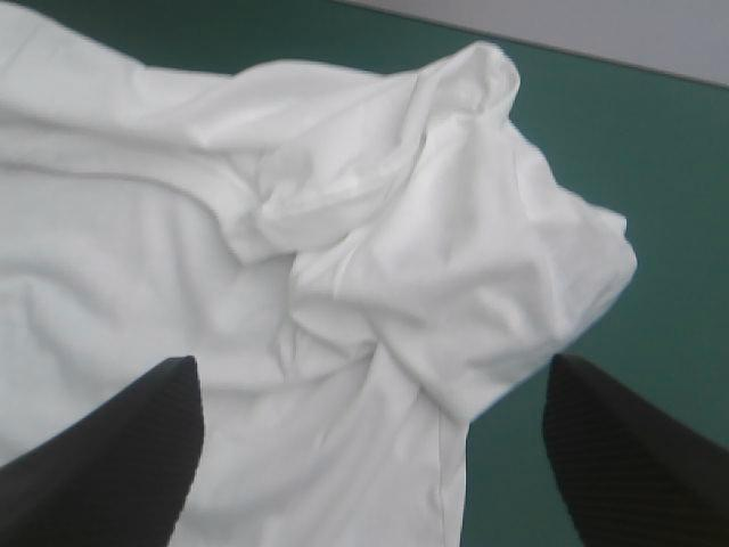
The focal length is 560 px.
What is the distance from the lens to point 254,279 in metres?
0.317

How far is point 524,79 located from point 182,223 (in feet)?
0.742

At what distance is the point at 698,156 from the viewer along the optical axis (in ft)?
1.092

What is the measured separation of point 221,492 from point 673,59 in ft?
1.179

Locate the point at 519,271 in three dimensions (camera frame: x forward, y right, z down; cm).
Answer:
(29.2, 8.1, 1.3)

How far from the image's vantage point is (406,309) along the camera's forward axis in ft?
0.949

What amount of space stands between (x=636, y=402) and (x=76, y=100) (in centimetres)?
34.7

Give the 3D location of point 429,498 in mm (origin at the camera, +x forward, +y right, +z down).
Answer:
(279, 33, 124)

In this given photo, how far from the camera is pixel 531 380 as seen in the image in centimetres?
29.8

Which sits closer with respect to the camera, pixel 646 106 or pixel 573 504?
pixel 573 504

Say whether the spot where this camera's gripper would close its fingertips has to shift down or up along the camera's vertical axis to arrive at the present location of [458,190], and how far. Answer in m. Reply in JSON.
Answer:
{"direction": "up", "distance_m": 0.063}

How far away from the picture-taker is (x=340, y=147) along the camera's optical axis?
0.321 m

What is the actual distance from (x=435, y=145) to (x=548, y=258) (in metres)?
0.088

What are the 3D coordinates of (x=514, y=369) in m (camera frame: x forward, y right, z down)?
(0.295, 0.079, 0.064)

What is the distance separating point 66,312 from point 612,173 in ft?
1.050

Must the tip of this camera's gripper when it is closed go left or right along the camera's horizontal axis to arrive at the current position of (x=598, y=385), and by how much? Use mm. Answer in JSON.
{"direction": "right", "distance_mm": 41}

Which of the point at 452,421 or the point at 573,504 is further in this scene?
the point at 452,421

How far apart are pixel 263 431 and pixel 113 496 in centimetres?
21.7

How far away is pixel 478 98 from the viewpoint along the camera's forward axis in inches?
13.27

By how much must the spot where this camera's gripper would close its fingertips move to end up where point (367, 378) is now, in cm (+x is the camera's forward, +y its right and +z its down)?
(17.6, 0.1, 3.8)

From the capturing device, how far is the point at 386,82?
34.3 cm

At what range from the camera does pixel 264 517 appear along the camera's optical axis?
280mm

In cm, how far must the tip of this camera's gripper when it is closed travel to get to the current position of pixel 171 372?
4.1

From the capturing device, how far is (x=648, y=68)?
35.2 cm
